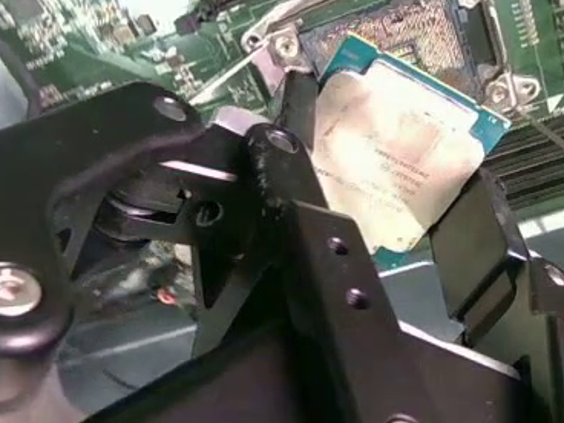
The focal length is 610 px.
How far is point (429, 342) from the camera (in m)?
0.092
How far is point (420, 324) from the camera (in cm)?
25.3
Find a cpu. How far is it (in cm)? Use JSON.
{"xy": [399, 160], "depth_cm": 14.9}
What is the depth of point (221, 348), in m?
0.076
